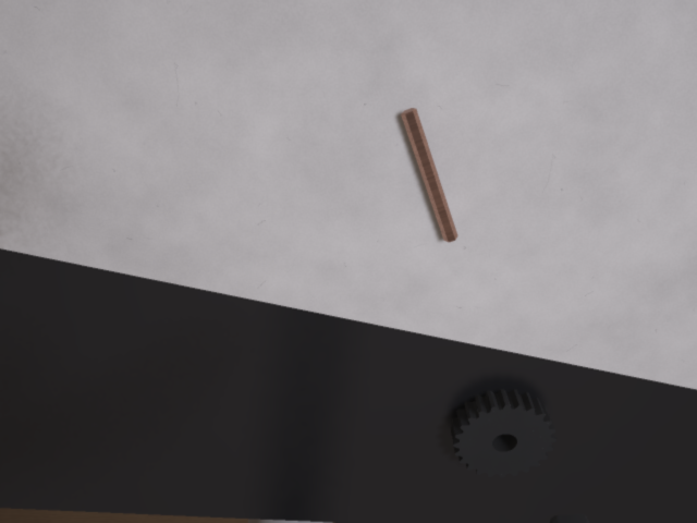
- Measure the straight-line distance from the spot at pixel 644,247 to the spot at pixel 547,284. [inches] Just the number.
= 1.9
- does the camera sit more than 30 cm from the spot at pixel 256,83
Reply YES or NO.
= NO.
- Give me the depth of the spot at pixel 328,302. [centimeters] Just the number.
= 30.4
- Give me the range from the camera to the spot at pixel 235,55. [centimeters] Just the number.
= 24.4
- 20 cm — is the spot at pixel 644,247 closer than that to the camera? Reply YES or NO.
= NO.
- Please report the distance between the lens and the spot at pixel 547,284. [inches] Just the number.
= 11.7
